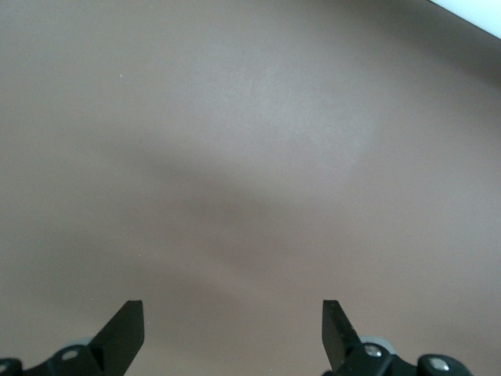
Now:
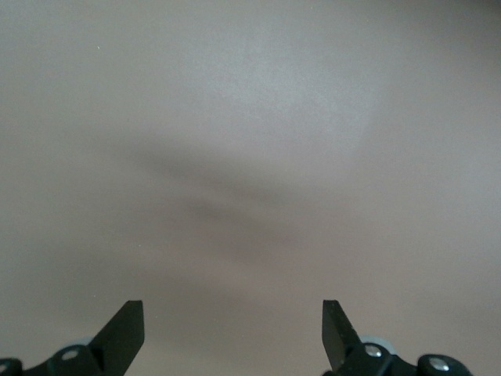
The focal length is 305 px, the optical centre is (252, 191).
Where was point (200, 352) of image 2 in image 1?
[189, 349]
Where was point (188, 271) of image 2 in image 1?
[185, 272]
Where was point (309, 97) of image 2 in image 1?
[309, 122]
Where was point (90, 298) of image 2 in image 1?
[91, 290]
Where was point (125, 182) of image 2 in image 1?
[134, 185]
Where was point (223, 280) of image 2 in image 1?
[217, 283]
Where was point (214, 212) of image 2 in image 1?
[214, 220]
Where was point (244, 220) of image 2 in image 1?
[241, 229]
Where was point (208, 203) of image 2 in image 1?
[209, 211]
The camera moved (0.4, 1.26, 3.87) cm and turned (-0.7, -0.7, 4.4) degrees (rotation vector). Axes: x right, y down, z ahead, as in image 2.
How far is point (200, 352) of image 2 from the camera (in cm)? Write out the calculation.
In image 1: (189, 349)
Lens distortion: small
With the camera's turn undone = (189, 349) rotated by (0.7, 0.7, -4.4) degrees = (205, 348)
Parallax in x = 205 - 200 = 5 px, too small to triangulate
Estimated depth ≈ 50.8 cm
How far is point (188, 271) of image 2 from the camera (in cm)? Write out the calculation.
In image 1: (185, 272)
Lens distortion: small
With the camera's turn undone = (185, 272) rotated by (0.7, 0.7, -4.4) degrees = (195, 273)
Parallax in x = 195 - 188 = 7 px, too small to triangulate
Estimated depth ≈ 47.4 cm
